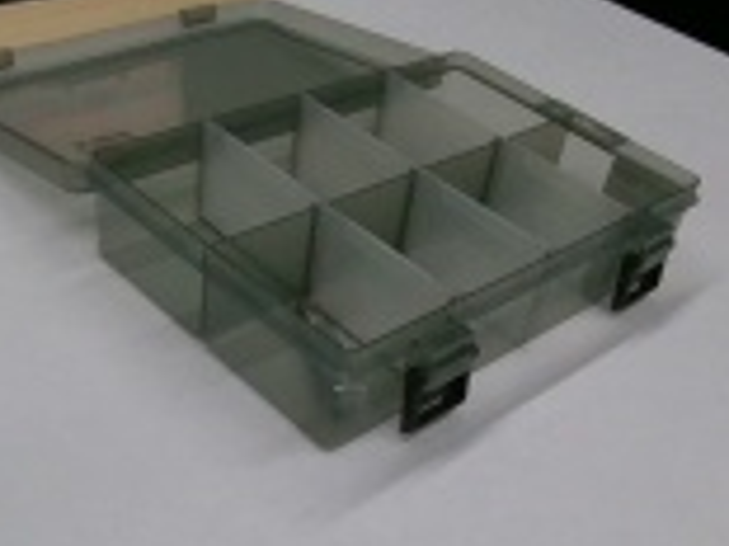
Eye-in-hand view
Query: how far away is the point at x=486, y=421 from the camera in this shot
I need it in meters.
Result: roughly 0.331 meters
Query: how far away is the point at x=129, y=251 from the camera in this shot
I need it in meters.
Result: roughly 0.353 meters
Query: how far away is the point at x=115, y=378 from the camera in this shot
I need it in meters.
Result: roughly 0.320 meters
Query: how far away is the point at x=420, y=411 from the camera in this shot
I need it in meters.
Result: roughly 0.316 meters
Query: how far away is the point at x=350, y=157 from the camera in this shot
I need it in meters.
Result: roughly 0.400 meters
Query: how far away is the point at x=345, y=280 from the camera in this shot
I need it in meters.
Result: roughly 0.349 meters
